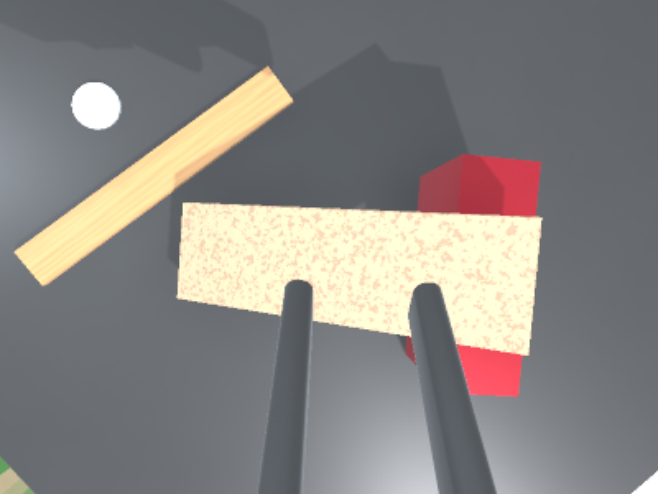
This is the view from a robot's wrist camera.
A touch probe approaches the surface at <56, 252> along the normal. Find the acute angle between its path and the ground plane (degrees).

90 deg

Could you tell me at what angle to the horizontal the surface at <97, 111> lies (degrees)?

0 deg

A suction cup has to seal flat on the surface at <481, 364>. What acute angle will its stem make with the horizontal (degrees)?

90 deg

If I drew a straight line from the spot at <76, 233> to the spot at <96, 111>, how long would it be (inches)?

2.7 in

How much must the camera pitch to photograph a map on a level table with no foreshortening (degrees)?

4 deg

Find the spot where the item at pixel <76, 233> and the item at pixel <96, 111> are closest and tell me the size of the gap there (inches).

1.0 in

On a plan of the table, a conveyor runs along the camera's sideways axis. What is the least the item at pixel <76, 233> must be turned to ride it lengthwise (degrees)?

37 deg

